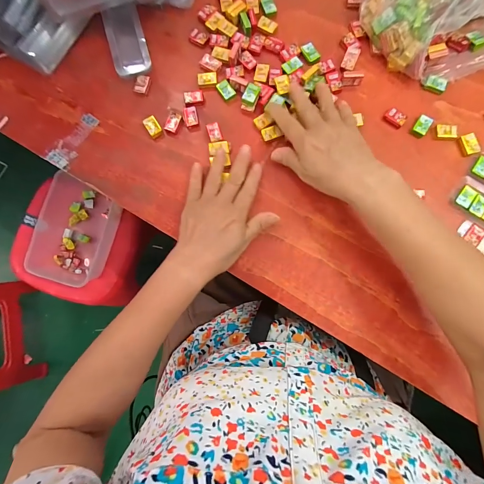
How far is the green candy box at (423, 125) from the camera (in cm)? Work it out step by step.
Opposite edges: (427, 115), (416, 135)
Actual span: about 2.9 cm
Span in pixels = sqrt((427 - 416)^2 + (135 - 115)^2) = 23 px
Focal length: about 280 px
Depth = focal length * actual span / span in pixels = 280 * 2.9 / 23 = 35.3 cm
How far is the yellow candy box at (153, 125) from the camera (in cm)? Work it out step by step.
Opposite edges: (146, 117), (159, 137)
Actual span: about 3.1 cm
Span in pixels = sqrt((159 - 146)^2 + (137 - 117)^2) = 24 px
Depth = focal length * actual span / span in pixels = 280 * 3.1 / 24 = 36.2 cm
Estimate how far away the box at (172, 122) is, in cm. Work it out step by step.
Opposite edges: (177, 113), (169, 132)
Actual span: about 2.8 cm
Span in pixels = sqrt((177 - 169)^2 + (132 - 113)^2) = 21 px
Depth = focal length * actual span / span in pixels = 280 * 2.8 / 21 = 37.3 cm
